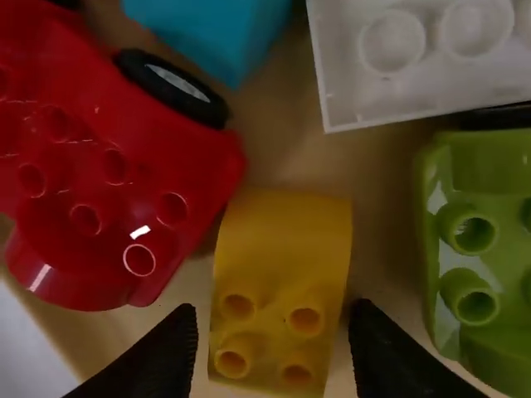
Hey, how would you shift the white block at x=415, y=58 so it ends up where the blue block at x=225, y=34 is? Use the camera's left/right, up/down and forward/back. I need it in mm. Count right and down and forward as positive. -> [-35, -6, 3]
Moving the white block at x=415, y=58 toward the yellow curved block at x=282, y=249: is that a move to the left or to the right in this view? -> left
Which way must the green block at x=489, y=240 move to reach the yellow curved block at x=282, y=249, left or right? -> left
